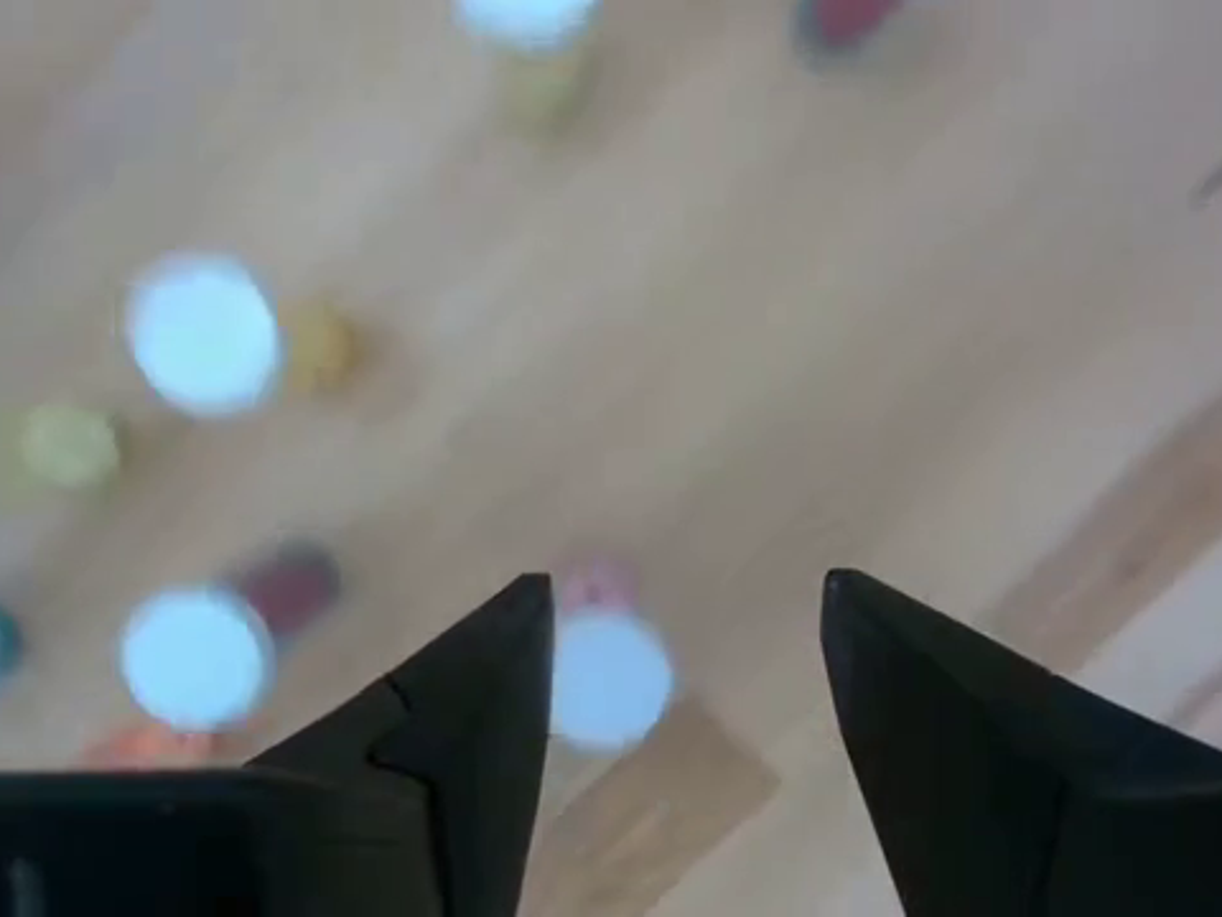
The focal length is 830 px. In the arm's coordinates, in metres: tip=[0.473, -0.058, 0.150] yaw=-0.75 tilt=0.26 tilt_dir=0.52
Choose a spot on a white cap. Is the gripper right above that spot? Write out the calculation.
White cap: at (204, 332)
Spot straight below the gripper: (619, 496)
Error right in the picture ≈ -0.080 m
Error up in the picture ≈ 0.039 m
Picture right, in the arm's axes = (cos(yaw), sin(yaw)) = (cos(-0.75), sin(-0.75)) = (0.732, -0.682)
Picture up, in the arm's axes = (-sin(yaw), cos(yaw)) = (0.682, 0.732)
Move = error right * picture right + error up * picture up = -0.080 * (0.732, -0.682) + 0.039 * (0.682, 0.732) = (-0.032, 0.083) m
Target = tip + move = (0.473, -0.058) + (-0.032, 0.083) = (0.441, 0.025) m
Length of the move = sqrt((-0.032)^2 + 0.083^2) = 0.089 m
Lined up (within 0.02 m)? 0.089 >= 0.02, so no
